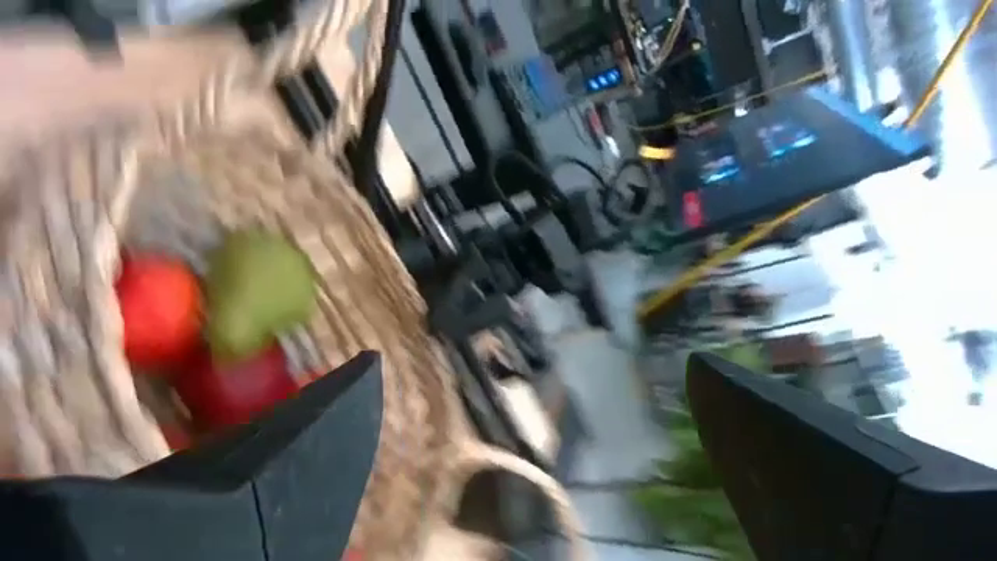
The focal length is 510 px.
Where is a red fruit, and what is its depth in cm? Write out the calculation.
Pixel: (158, 289)
Opposite edges: (158, 256), (158, 366)
Apparent size = 366 − 256 = 110 px
Actual size ≈ 7.2 cm
Distance from the camera = focal length × actual size ÷ apparent size = 510 × 7.2 ÷ 110 = 33.4 cm
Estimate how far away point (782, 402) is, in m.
0.079
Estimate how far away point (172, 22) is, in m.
0.458
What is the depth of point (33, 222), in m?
0.168
